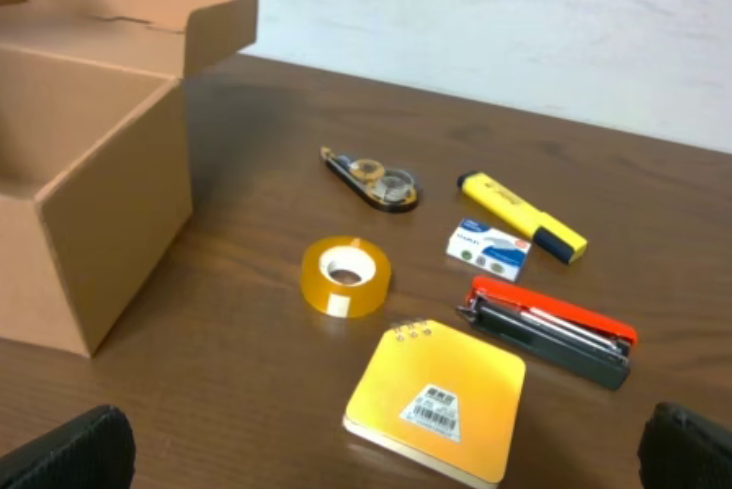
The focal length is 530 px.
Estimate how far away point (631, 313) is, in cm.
35.9
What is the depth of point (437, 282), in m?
0.356
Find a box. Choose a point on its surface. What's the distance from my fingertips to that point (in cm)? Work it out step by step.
Where the fingertips would meet: at (377, 447), depth ≈ 9.5 cm
Box: at (484, 246), depth ≈ 36.8 cm
Forward = object depth − fingertip depth = 36.8 − 9.5 = 27.3 cm
Right of the fingertips ≈ 7.3 cm
Down from the fingertips ≈ -3.9 cm
Straight-line distance = √(forward² + right² + down²) = √(27.3² + 7.3² + (-3.9)²) = 28.5 cm
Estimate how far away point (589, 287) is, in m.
0.373
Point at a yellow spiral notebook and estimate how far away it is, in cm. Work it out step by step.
Location: (433, 408)
Edge pixels: (369, 365), (512, 429)
Apparent size = √((512 − 369)² + (429 − 365)²) = 157 px
Real size ≈ 7.8 cm
Depth = focal length × real size / apparent size = 530 × 7.8 / 157 = 26.3 cm
